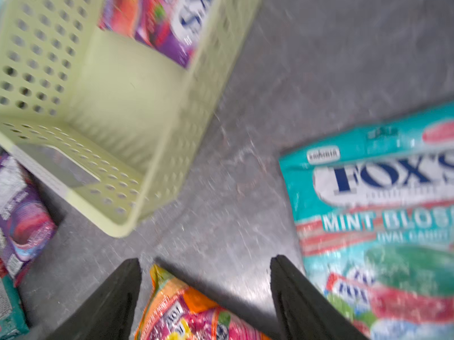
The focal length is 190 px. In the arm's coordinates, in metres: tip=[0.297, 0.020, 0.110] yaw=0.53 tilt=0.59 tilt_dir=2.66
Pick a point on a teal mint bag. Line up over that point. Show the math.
Teal mint bag: at (390, 224)
Where the gripper would land: (239, 221)
Error right in the picture ≈ 0.108 m
Error up in the picture ≈ 0.013 m
Picture right, in the arm's axes = (cos(yaw), sin(yaw)) = (cos(0.53), sin(0.53)) = (0.863, 0.506)
Picture up, in the arm's axes = (-sin(yaw), cos(yaw)) = (-0.506, 0.863)
Move = error right * picture right + error up * picture up = 0.108 * (0.863, 0.506) + 0.013 * (-0.506, 0.863) = (0.087, 0.066) m
New position = tip + move = (0.297, 0.020) + (0.087, 0.066) = (0.384, 0.086) m
Length of the move = sqrt(0.087^2 + 0.066^2) = 0.109 m
Already lined up (within 0.02 m)? 0.109 >= 0.02, so no
